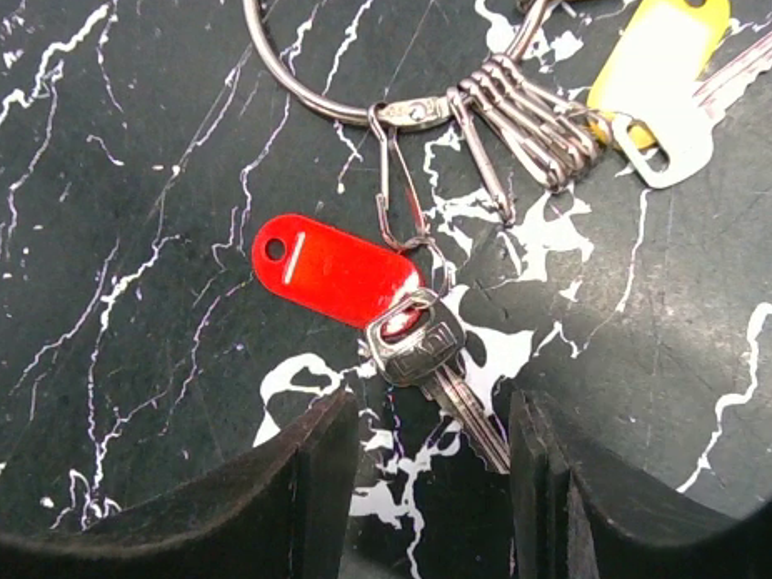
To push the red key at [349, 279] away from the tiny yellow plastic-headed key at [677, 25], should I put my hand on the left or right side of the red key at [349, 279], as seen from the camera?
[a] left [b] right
[b]
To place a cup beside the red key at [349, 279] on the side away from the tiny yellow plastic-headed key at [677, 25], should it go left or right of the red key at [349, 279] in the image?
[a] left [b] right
[a]
